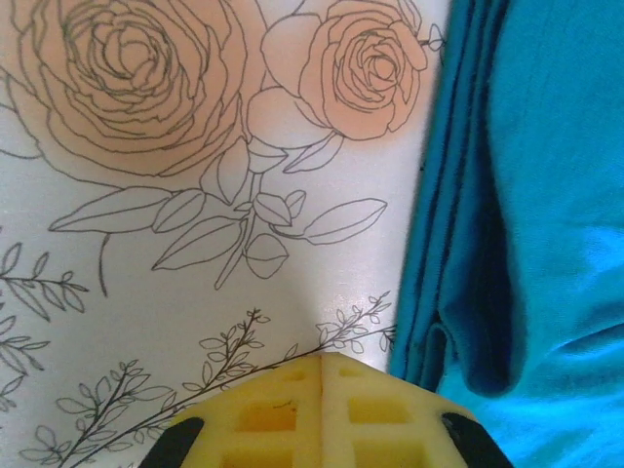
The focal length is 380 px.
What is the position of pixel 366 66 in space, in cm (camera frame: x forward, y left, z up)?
(7.4, -1.0, 3.3)

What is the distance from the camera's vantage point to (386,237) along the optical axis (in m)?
0.089

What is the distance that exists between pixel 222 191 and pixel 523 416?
121 millimetres

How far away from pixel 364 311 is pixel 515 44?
68mm

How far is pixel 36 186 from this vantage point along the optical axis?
5.9 centimetres

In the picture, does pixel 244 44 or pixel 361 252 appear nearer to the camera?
pixel 244 44

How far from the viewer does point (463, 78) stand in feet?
0.266

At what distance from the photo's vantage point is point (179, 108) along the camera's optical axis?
0.210ft

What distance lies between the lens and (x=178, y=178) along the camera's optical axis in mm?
67

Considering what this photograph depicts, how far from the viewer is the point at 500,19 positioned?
0.078m

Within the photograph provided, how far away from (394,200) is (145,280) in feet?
0.180

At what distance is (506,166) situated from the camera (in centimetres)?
8.9

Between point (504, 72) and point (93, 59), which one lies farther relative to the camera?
point (504, 72)

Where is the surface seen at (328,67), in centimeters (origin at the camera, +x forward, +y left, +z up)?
(7.2, -0.2, 3.2)

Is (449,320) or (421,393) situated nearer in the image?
(421,393)

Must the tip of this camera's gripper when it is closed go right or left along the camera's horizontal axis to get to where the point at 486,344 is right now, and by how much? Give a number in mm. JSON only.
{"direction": "right", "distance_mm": 44}

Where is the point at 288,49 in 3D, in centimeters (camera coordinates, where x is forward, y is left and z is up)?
(6.8, 0.5, 3.3)

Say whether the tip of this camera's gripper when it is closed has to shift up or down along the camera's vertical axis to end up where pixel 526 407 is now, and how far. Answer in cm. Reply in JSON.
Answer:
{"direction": "down", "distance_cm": 2.1}

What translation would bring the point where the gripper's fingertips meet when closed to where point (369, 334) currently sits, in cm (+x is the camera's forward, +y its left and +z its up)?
(0.3, -1.2, 0.9)

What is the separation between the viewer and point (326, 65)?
71 mm

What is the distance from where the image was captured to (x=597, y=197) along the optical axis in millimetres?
101

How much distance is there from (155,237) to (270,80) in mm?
35

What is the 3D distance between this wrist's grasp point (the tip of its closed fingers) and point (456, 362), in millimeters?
37
